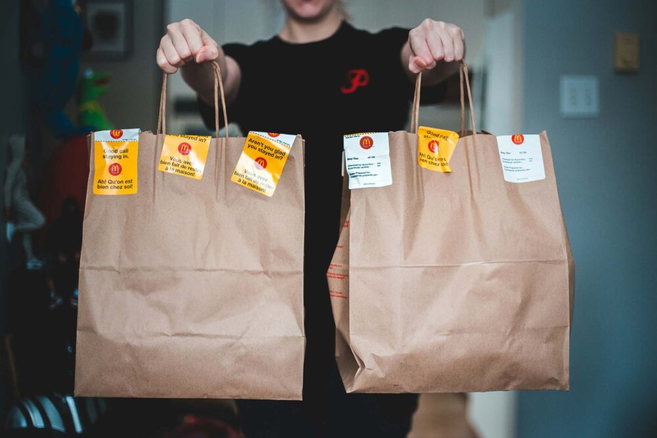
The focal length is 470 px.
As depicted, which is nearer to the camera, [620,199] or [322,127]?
[322,127]

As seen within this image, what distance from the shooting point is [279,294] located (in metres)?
0.67

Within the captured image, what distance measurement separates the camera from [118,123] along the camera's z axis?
211 cm

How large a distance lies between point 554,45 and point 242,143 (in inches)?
45.1

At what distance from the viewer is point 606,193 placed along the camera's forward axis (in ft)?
4.54

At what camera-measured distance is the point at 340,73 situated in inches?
35.0

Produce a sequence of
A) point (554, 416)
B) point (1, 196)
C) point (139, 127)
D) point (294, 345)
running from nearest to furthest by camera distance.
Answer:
1. point (294, 345)
2. point (1, 196)
3. point (554, 416)
4. point (139, 127)

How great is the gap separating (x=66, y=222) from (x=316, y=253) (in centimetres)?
79

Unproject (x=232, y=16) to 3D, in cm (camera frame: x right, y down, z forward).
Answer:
(-50, -105, 240)

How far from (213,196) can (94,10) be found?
6.08ft

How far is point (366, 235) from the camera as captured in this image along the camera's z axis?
0.68 metres

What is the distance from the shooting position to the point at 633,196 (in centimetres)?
138

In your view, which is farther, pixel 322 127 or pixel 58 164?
pixel 58 164

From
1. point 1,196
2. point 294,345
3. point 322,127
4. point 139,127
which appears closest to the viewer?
point 294,345

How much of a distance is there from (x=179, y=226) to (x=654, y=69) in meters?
1.44

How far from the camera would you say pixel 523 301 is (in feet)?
2.24

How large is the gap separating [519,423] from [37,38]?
181cm

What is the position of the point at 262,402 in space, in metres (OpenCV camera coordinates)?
(-0.12, 0.34, 0.86)

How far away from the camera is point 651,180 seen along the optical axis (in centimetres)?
138

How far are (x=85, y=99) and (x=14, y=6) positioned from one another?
1.02ft

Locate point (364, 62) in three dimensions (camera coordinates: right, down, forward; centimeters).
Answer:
(7, -30, 89)

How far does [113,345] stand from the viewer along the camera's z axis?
663 mm

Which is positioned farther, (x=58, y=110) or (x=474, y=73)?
(x=474, y=73)
